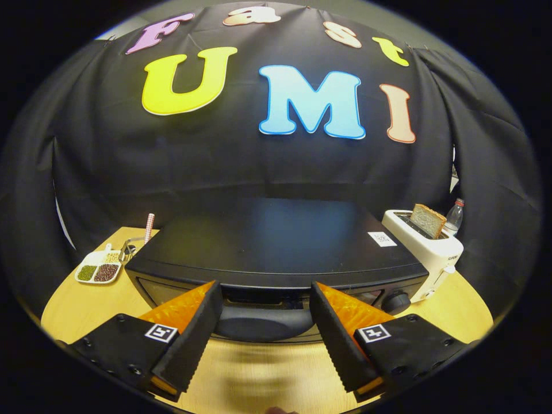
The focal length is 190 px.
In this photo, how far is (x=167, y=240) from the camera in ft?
0.665

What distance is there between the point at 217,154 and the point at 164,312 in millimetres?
527

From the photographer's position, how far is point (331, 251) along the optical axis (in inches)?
7.70

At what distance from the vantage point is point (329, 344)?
0.256ft

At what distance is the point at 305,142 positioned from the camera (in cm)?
56.0

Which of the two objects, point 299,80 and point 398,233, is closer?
point 398,233

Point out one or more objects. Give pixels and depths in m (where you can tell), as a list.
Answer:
- dark rounded handle (262, 323): 0.120 m
- control knob (396, 301): 0.154 m
- clear bottle (453, 217)
- wooden table (87, 305)
- white divided dish (97, 270)
- black toaster oven (271, 241): 0.213 m

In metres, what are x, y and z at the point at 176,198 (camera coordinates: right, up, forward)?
(-0.322, 0.036, 0.554)

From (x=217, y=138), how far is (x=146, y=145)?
238 millimetres

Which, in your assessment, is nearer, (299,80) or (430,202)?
(299,80)

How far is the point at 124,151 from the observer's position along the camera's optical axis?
450 mm

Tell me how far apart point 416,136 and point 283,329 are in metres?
0.893

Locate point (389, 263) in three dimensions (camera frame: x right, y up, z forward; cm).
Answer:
(12.5, -6.9, 17.1)

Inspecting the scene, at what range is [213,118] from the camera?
48.3 centimetres

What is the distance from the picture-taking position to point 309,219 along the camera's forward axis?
0.276 m

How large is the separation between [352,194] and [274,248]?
54.2 cm

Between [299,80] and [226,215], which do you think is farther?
[299,80]

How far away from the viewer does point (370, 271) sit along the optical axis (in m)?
0.162
